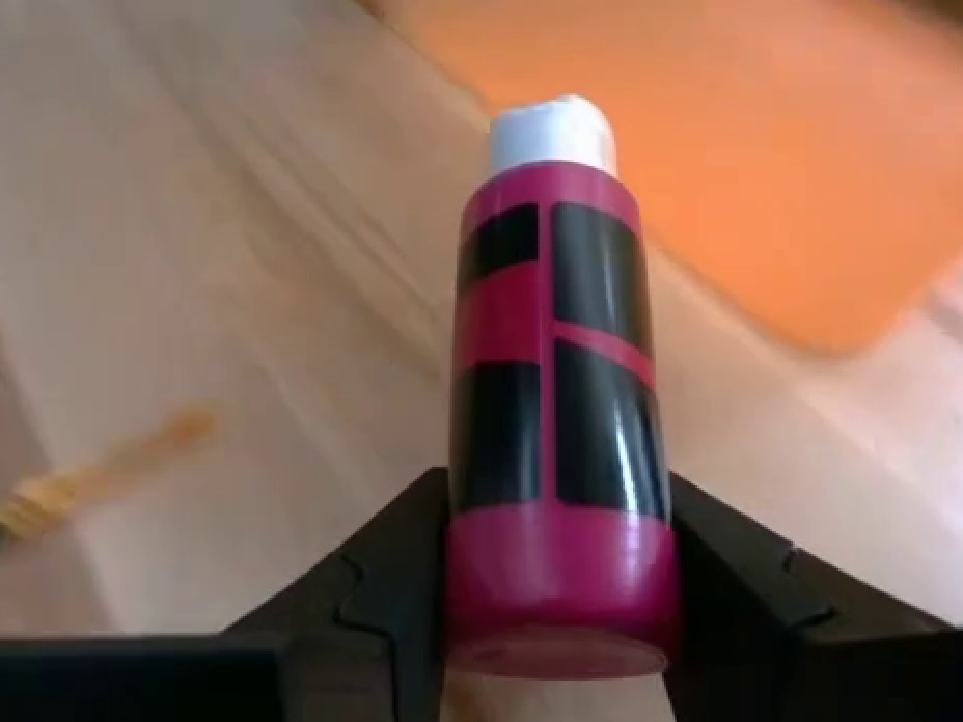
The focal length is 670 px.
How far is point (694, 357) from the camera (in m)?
0.152
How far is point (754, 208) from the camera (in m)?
0.184
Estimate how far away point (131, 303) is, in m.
0.157
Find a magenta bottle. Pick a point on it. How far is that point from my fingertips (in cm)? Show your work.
Where the fingertips would meet: at (552, 487), depth ~ 10.9 cm
Magenta bottle: at (563, 581), depth ~ 7.2 cm
Ahead = object depth - fingertip depth = 7.2 - 10.9 = -3.7 cm
Right of the fingertips ~ -0.2 cm
Down from the fingertips ~ 0.4 cm
Total distance = sqrt(ahead**2 + right**2 + down**2) = sqrt((-3.7)**2 + (-0.2)**2 + 0.4**2) = 3.7 cm
